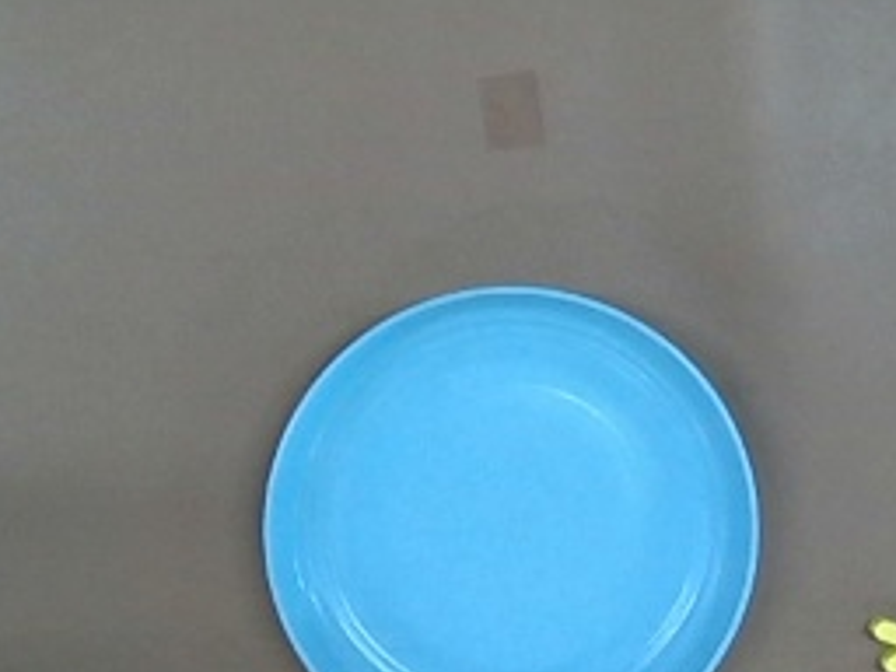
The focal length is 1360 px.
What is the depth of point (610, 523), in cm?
55.8
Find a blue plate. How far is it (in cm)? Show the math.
Pixel: (512, 533)
Edges: (264, 532), (757, 532)
Apparent size = 757 - 264 = 493 px
Physical size ≈ 19.7 cm
Depth = focal length · physical size / apparent size = 1360 · 19.7 / 493 = 54.3 cm
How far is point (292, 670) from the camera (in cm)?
57.1
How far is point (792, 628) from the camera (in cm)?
56.8
